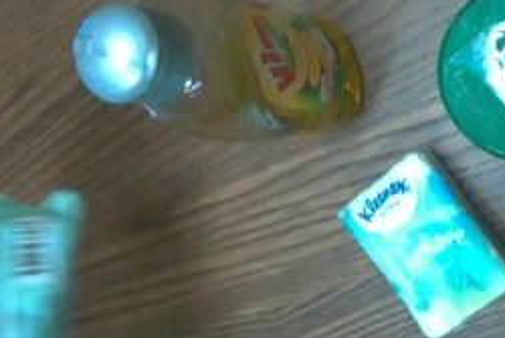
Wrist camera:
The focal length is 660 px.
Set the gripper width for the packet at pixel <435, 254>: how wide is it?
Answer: about 4.9 centimetres
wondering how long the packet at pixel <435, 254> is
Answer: about 7.2 centimetres
